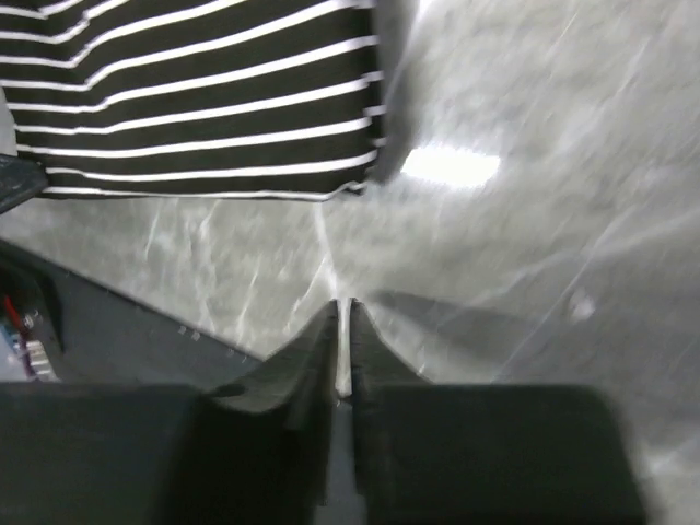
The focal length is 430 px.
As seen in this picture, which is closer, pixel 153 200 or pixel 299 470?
pixel 299 470

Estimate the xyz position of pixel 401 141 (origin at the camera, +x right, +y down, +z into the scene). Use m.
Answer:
(0.013, -0.036, 0.131)

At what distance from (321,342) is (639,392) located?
0.092m

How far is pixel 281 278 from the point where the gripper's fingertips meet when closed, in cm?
4.6

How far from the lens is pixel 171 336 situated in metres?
0.253

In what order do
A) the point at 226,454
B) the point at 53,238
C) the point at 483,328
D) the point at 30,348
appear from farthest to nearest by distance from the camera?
the point at 30,348 > the point at 53,238 > the point at 483,328 > the point at 226,454

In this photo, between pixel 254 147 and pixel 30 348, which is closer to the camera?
pixel 254 147

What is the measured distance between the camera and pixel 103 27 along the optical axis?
167mm

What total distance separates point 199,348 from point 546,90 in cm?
21.3

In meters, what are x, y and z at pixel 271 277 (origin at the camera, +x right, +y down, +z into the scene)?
(-0.038, 0.007, 0.187)

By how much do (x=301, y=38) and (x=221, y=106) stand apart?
4.1cm

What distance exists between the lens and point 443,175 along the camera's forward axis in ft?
0.422

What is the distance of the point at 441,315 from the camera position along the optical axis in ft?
0.485

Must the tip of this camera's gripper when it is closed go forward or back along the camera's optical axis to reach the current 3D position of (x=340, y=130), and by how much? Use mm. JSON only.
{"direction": "back", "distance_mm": 20}

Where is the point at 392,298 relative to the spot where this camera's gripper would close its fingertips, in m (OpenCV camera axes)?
(0.017, -0.005, 0.007)

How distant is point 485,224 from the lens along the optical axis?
0.127 m

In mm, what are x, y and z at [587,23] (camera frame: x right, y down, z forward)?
(52, -54, 97)

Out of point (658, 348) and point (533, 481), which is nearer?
point (533, 481)

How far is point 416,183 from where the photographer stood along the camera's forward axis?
0.134 metres

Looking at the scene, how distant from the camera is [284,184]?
0.482 feet

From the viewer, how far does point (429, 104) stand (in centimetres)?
12.3

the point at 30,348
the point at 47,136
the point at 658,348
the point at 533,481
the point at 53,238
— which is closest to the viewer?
the point at 533,481

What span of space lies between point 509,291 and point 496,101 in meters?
0.056

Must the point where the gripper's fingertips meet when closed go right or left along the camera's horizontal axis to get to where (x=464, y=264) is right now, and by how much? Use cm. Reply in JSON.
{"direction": "right", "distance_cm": 3.9}

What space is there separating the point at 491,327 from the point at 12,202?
0.222m

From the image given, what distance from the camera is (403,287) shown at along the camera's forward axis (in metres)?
0.152

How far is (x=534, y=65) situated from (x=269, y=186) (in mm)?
90
